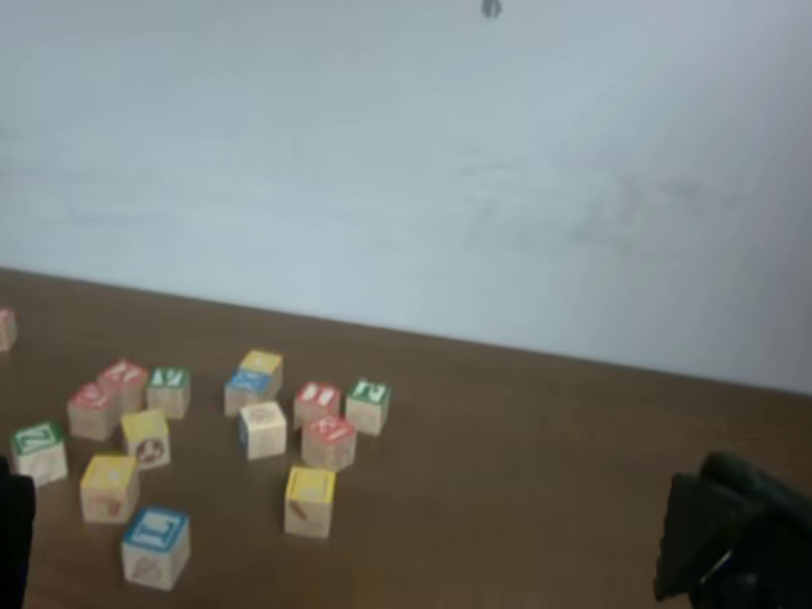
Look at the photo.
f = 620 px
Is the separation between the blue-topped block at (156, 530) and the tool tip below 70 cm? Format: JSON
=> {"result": true}
